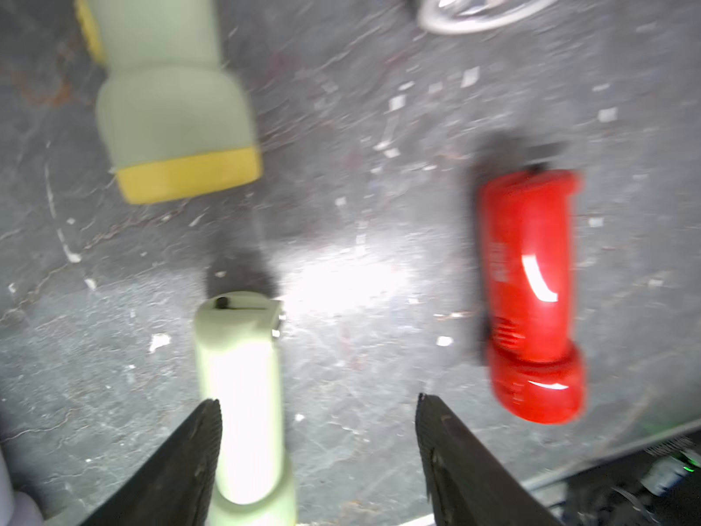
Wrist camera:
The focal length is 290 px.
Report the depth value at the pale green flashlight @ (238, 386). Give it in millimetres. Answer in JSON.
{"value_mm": 128}
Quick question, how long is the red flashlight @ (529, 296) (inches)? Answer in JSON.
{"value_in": 4.8}
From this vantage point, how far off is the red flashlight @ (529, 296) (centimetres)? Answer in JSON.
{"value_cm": 13.8}
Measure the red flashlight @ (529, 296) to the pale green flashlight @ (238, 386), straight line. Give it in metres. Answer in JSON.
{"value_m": 0.139}
